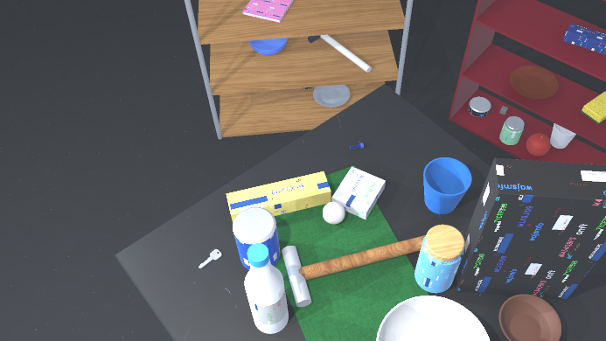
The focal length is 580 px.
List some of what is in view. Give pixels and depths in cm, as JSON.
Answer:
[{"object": "bottle", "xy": [266, 291], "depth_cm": 85.5}, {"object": "box", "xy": [544, 226], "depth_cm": 81.3}]

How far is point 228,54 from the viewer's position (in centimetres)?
219.4

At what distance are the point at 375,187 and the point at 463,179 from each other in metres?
0.17

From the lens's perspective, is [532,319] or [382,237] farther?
[382,237]

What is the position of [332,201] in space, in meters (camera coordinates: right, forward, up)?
(0.058, 1.113, -0.060)

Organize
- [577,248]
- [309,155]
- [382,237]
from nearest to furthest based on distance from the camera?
[577,248]
[382,237]
[309,155]

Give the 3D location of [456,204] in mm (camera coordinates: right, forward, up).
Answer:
(291, 1082, -64)

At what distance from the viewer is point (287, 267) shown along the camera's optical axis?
40.32 inches

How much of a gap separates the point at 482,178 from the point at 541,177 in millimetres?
377

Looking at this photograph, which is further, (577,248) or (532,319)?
(532,319)

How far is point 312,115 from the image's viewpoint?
7.573 feet

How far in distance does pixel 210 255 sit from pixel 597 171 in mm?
660

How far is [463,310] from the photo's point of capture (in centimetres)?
91.4

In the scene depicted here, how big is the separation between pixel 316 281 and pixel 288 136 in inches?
50.51

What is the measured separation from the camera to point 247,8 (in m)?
1.97

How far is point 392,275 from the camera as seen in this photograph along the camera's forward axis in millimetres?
1027

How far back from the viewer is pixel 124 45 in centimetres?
262.1

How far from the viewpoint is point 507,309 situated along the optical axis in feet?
3.17
